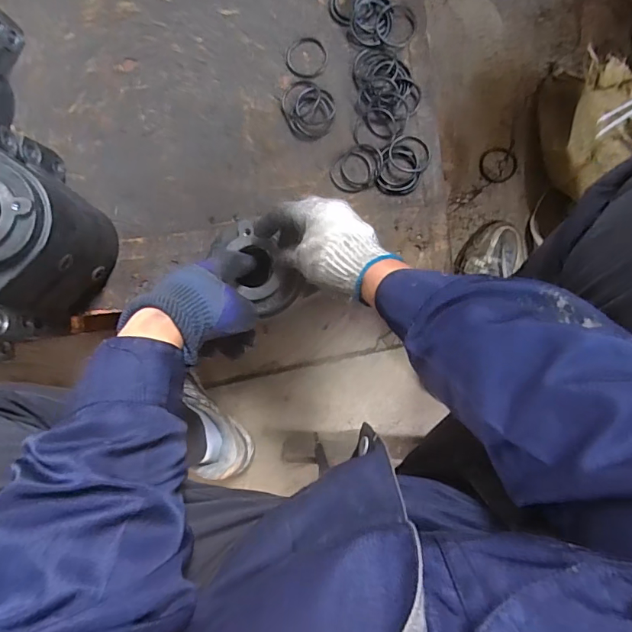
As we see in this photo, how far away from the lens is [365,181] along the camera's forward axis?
581 mm

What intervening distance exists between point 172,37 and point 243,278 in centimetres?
37.1

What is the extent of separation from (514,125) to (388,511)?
63.9cm

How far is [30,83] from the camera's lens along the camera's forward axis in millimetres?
622

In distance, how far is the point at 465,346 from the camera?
29.0 cm

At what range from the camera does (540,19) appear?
27.80 inches

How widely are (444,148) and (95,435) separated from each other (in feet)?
2.072

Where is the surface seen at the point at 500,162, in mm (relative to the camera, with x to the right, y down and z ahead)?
(280, -232, 696)

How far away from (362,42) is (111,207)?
15.46 inches

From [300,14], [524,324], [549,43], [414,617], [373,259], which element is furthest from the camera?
[549,43]

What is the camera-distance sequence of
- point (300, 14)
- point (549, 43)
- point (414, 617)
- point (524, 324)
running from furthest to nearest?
point (549, 43) > point (300, 14) > point (524, 324) > point (414, 617)

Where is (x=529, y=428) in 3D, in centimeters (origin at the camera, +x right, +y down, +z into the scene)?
(11.5, 6.1, 24.7)

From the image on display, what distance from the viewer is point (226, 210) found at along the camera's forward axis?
1.995 feet

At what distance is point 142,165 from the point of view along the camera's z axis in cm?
61.2

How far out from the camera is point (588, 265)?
0.986 ft

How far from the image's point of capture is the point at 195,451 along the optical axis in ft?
1.963

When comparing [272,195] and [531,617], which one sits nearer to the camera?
[531,617]

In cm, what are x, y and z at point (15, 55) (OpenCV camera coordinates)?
(-40.2, -34.9, 61.3)

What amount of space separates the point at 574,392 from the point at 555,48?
68.8 centimetres

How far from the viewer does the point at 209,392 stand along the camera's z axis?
715 millimetres

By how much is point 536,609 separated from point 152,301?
0.298m

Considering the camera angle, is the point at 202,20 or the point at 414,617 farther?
the point at 202,20

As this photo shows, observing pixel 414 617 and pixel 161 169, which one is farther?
pixel 161 169
